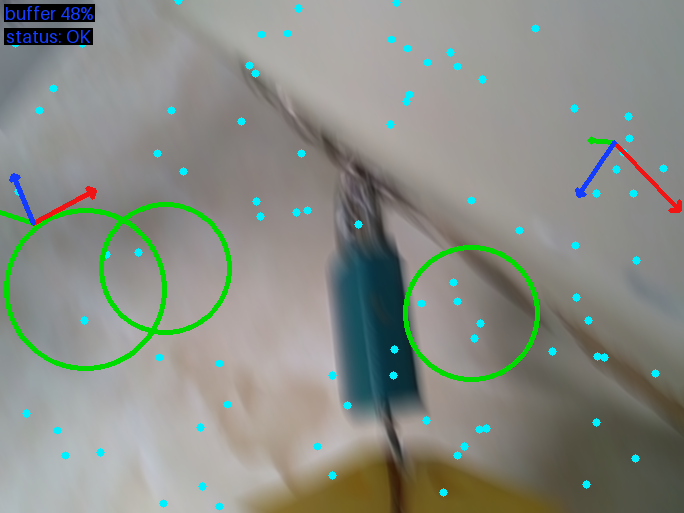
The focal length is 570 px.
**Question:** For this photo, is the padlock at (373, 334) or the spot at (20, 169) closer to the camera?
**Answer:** padlock at (373, 334)

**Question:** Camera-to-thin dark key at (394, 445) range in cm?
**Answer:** 9.0

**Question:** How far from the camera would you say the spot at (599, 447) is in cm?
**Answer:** 10.0

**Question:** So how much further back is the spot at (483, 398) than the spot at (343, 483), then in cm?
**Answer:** 4.0

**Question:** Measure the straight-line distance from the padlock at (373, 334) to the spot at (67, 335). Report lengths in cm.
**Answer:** 20.9

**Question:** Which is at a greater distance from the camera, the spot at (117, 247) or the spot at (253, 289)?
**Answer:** spot at (117, 247)

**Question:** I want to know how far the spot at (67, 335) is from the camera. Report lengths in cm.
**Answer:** 25.5

